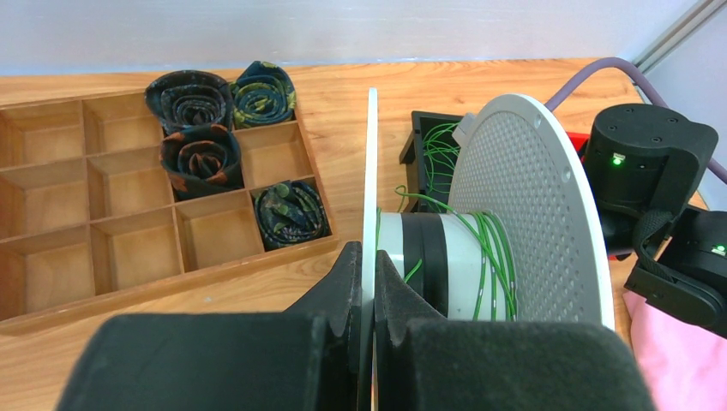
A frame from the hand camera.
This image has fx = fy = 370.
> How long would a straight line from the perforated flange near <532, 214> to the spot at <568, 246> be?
Looks like 2.5cm.
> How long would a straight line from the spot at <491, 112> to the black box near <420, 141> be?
Looks like 30.3cm.
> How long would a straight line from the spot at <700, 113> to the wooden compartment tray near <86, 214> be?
Looks like 103.0cm.
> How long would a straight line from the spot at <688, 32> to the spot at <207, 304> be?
Looks like 95.0cm.
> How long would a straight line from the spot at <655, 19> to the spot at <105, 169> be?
Looks like 94.1cm.
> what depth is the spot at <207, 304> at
Approximately 42.7cm.
